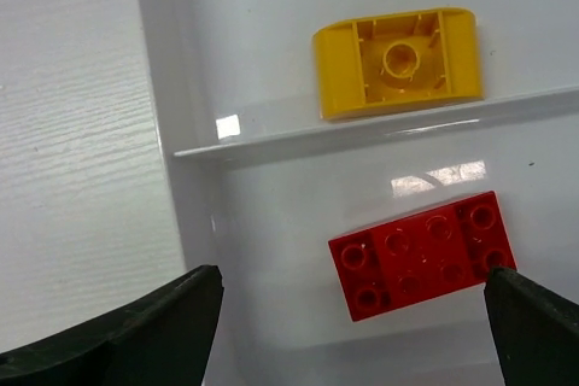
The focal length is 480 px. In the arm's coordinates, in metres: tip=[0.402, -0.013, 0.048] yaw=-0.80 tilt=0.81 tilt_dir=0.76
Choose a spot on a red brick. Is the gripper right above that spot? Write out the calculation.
Red brick: at (423, 253)
Spot straight below the gripper: (350, 265)
Offset right in the picture ≈ 0.026 m
Offset up in the picture ≈ 0.004 m
Picture right, in the arm's axes = (cos(yaw), sin(yaw)) = (cos(-0.80), sin(-0.80)) = (0.697, -0.717)
Picture up, in the arm's axes = (-sin(yaw), cos(yaw)) = (0.717, 0.697)
Move = offset right * picture right + offset up * picture up = 0.026 * (0.697, -0.717) + 0.004 * (0.717, 0.697) = (0.021, -0.016) m
Goal = tip + move = (0.402, -0.013) + (0.021, -0.016) = (0.423, -0.029) m
Length of the move = sqrt(0.021^2 + (-0.016)^2) = 0.026 m
Lined up (within 0.02 m)? 0.026 >= 0.02, so no
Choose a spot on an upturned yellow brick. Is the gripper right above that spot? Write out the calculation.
Upturned yellow brick: at (397, 60)
Spot straight below the gripper: (350, 265)
Offset right in the picture ≈ 0.017 m
Offset up in the picture ≈ 0.073 m
Picture right, in the arm's axes = (cos(yaw), sin(yaw)) = (cos(-0.80), sin(-0.80)) = (0.697, -0.717)
Picture up, in the arm's axes = (-sin(yaw), cos(yaw)) = (0.717, 0.697)
Move = offset right * picture right + offset up * picture up = 0.017 * (0.697, -0.717) + 0.073 * (0.717, 0.697) = (0.064, 0.039) m
Goal = tip + move = (0.402, -0.013) + (0.064, 0.039) = (0.466, 0.026) m
Length of the move = sqrt(0.064^2 + 0.039^2) = 0.075 m
Lined up (within 0.02 m)? 0.075 >= 0.02, so no
